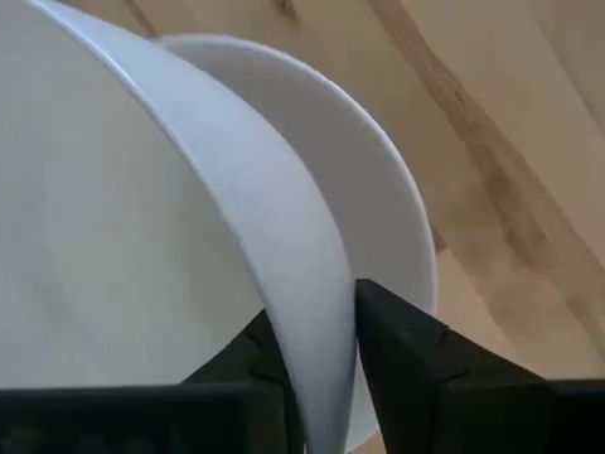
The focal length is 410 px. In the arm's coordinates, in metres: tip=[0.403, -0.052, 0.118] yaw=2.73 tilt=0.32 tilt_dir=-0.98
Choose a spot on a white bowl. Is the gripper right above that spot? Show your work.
White bowl: pixel (117, 218)
Going straight down, the gripper lands at: (342, 294)
Error right in the picture: about -0.080 m
Error up in the picture: about 0.014 m
Picture right, in the arm's axes = (cos(yaw), sin(yaw)) = (cos(2.73), sin(2.73)) = (-0.916, 0.400)
Picture up, in the arm's axes = (-sin(yaw), cos(yaw)) = (-0.400, -0.916)
Move = error right * picture right + error up * picture up = -0.080 * (-0.916, 0.400) + 0.014 * (-0.400, -0.916) = (0.068, -0.045) m
Target = tip + move = (0.403, -0.052) + (0.068, -0.045) = (0.471, -0.097) m
Length of the move = sqrt(0.068^2 + (-0.045)^2) = 0.082 m
Lined up (within 0.02 m)? 0.082 >= 0.02, so no
